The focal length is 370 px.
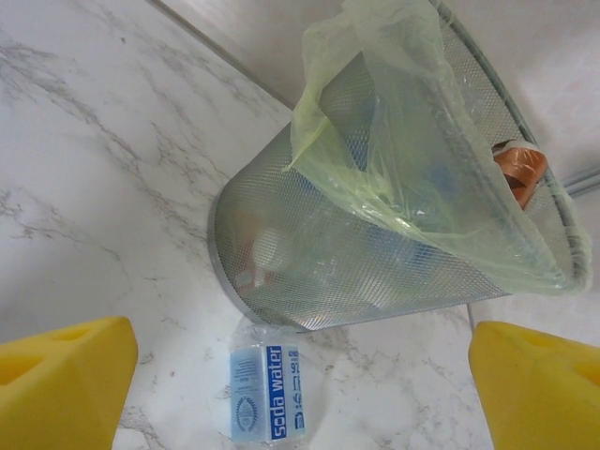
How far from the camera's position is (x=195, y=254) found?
385mm

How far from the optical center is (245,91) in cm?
54.9

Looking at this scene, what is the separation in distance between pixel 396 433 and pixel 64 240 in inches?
18.03

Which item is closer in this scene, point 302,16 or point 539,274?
point 539,274

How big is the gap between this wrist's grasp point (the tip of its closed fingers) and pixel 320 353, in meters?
0.378

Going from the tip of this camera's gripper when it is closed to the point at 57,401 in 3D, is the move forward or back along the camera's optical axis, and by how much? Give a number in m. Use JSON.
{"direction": "back", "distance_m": 0.028}

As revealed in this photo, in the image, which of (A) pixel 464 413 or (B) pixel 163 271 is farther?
(A) pixel 464 413

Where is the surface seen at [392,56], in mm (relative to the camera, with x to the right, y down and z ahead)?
(50, -90, 196)

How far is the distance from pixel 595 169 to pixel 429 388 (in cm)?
55.6

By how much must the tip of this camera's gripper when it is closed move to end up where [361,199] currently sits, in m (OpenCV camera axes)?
(0.040, -0.045, 0.144)

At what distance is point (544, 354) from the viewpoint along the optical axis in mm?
72

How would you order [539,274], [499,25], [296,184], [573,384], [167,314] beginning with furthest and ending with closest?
[499,25], [167,314], [296,184], [539,274], [573,384]

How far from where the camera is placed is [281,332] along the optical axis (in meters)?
0.355

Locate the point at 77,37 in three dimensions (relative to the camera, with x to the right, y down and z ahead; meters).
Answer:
(-0.236, -0.198, 0.387)

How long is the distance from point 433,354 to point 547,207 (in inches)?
14.04

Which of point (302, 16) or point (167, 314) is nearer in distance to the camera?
point (167, 314)

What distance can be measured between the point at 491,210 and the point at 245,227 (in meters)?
0.218

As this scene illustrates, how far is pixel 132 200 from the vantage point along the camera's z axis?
36.0cm

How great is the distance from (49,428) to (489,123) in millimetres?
447

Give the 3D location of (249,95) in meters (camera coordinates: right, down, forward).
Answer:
(-0.074, -0.194, 0.553)

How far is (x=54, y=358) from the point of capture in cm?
7.0

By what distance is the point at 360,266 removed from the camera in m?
0.278

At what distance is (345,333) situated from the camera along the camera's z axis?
49.3cm

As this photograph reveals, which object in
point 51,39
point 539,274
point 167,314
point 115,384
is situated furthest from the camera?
point 51,39

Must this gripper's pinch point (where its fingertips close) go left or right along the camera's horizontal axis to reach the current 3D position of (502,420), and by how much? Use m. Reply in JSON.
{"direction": "right", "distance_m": 0.044}

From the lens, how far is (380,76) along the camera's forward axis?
0.655 ft

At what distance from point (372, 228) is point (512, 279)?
9.2 centimetres
